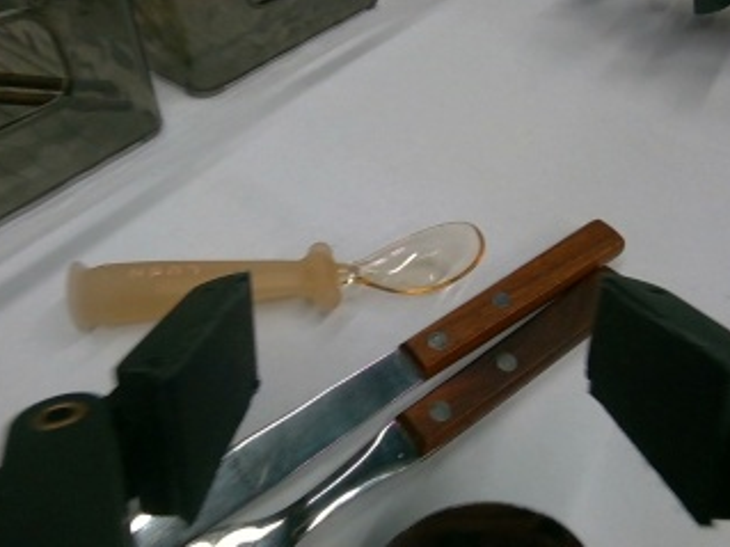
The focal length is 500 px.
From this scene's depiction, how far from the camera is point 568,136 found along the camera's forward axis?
0.243 m

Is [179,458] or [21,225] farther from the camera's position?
[21,225]

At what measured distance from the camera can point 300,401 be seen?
5.75 inches

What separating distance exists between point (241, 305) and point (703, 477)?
0.075m

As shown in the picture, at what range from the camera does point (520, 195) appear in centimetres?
21.2

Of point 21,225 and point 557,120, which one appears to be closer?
point 21,225

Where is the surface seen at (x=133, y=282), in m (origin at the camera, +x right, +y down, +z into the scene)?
(-0.068, 0.003, 0.147)

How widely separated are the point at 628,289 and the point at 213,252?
0.452ft

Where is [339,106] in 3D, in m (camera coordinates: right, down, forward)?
(-0.012, -0.081, 0.242)

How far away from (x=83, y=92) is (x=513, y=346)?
17.2cm

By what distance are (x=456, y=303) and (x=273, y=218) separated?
0.251 ft

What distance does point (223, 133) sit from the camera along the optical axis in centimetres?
22.2

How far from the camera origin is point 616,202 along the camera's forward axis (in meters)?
0.214

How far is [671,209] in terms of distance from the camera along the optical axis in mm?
214

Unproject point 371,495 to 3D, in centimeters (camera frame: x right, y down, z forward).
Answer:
(0.2, 5.8, 13.0)

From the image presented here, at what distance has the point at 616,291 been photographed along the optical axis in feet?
0.285

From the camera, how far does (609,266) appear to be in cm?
19.0

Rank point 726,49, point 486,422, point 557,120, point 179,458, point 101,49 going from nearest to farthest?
point 179,458, point 486,422, point 101,49, point 557,120, point 726,49

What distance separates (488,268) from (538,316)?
31mm

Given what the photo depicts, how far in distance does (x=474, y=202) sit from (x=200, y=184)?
0.369ft

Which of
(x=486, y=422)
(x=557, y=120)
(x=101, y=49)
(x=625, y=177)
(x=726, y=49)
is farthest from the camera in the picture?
(x=726, y=49)

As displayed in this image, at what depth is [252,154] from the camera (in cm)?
21.5
